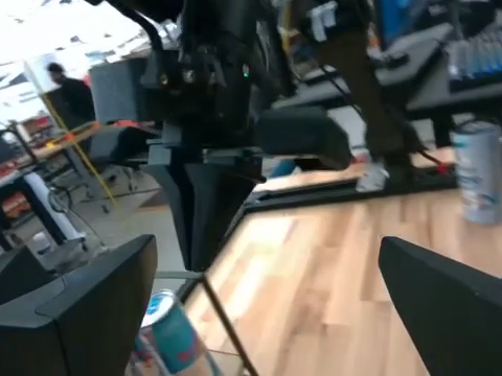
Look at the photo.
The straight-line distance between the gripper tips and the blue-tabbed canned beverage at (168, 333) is 11 in.
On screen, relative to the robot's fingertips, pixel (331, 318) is lower.
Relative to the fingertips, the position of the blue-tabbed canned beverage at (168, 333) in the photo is lower.
